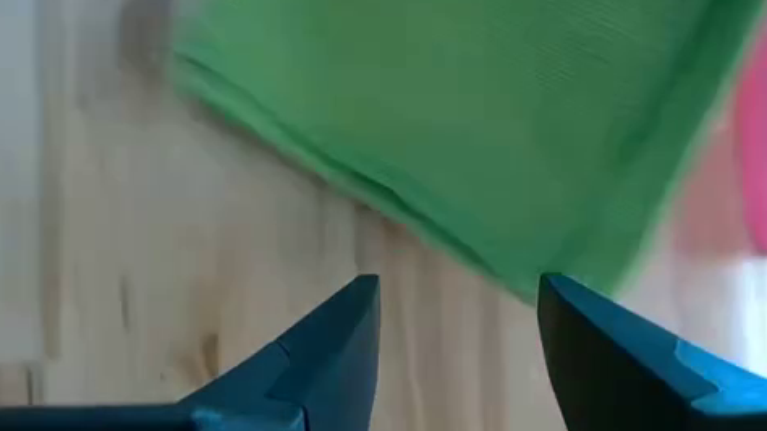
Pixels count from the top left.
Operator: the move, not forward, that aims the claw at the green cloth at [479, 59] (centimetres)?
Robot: Right: 1.3 cm, up: 3.9 cm
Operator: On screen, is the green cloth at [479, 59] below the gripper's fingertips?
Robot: No
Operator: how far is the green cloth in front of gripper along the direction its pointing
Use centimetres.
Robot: About 9.8 cm
